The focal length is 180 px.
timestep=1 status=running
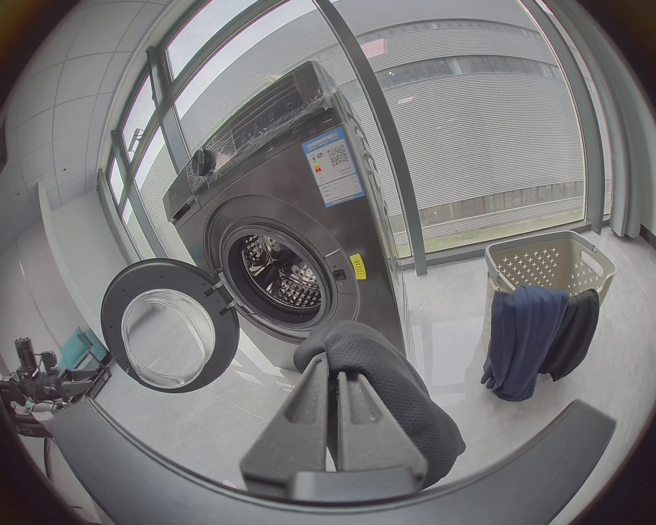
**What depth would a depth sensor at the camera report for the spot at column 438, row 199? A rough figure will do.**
It's roughly 89 cm from the lens.

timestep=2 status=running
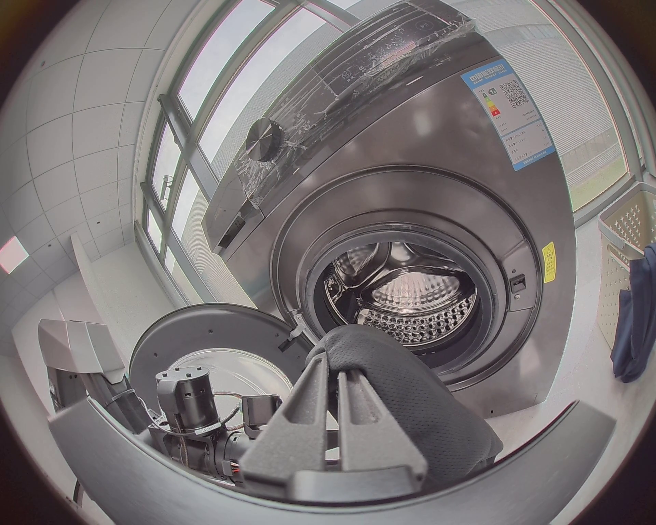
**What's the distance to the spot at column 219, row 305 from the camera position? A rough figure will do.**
Maybe 31 cm.

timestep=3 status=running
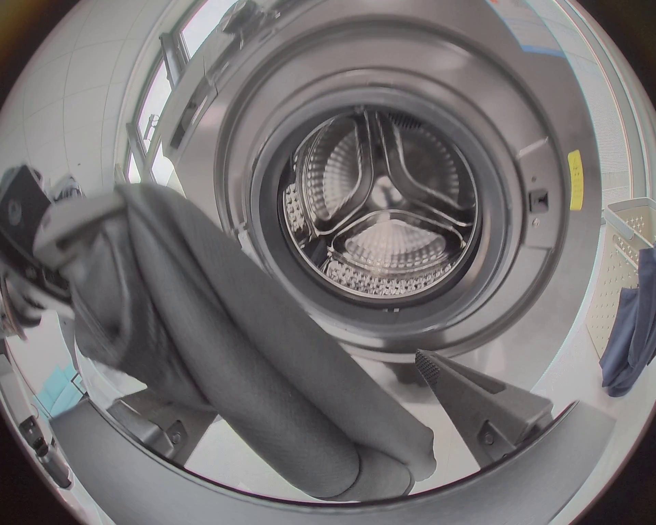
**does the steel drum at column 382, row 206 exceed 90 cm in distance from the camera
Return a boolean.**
false

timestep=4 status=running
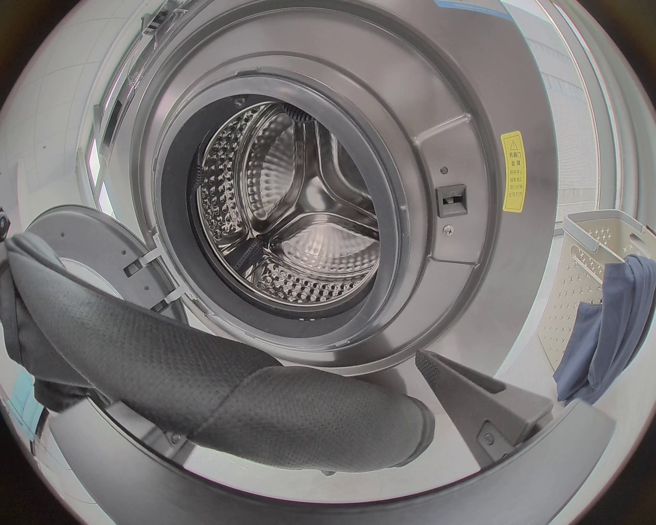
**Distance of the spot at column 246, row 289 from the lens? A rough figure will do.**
The depth is 31 cm.

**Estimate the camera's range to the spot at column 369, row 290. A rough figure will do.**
Approximately 22 cm.

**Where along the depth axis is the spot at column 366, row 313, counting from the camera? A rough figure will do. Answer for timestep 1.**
The spot at column 366, row 313 sits about 38 cm away.

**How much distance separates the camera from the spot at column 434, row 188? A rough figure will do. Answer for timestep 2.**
Looks like 16 cm.

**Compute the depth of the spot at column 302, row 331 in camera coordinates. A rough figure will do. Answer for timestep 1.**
Somewhere near 51 cm.

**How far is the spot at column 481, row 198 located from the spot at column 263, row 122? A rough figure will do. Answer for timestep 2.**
27 cm or so.

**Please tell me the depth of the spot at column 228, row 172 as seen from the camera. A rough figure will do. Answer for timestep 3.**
Its depth is about 22 cm.

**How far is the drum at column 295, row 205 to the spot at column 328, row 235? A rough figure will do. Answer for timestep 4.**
12 cm

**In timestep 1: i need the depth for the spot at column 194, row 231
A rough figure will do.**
43 cm or so.

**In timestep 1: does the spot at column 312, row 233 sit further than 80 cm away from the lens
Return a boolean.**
false

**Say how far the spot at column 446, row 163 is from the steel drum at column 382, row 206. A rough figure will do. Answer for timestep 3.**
The distance is about 19 cm.

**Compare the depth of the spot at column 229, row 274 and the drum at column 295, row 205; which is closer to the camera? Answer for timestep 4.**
I'd say the spot at column 229, row 274.

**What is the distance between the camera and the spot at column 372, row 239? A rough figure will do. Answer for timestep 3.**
That's 50 cm.

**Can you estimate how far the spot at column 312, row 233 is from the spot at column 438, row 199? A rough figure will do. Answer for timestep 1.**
They're about 92 cm apart.

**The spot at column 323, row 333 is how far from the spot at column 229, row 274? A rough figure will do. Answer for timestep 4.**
Approximately 21 cm.

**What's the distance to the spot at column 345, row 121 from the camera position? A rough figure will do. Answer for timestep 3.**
The camera is 38 cm from the spot at column 345, row 121.

